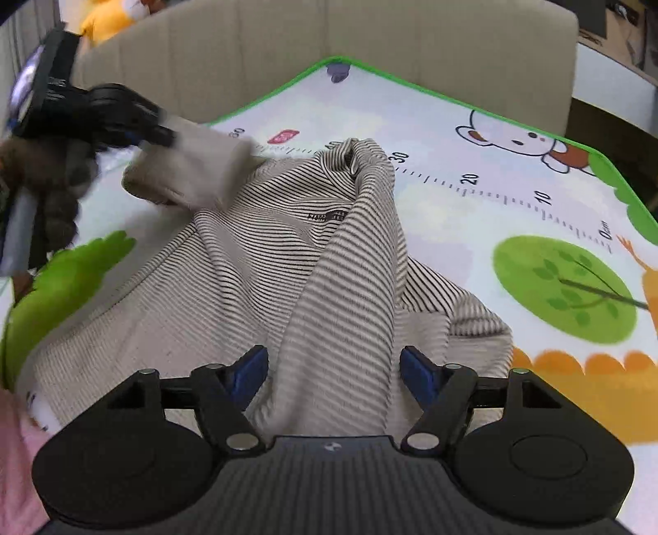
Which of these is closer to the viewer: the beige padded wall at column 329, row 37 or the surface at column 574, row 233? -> The surface at column 574, row 233 is closer.
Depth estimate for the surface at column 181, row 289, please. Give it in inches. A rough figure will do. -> Somewhere near 9 in.
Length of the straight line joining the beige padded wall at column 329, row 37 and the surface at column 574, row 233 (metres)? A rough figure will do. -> My estimate is 0.55 m.
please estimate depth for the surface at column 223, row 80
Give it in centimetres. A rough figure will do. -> It's roughly 55 cm from the lens.
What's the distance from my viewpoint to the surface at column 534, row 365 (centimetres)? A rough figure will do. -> Roughly 17 cm.
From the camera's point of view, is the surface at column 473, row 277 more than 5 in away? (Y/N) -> Y
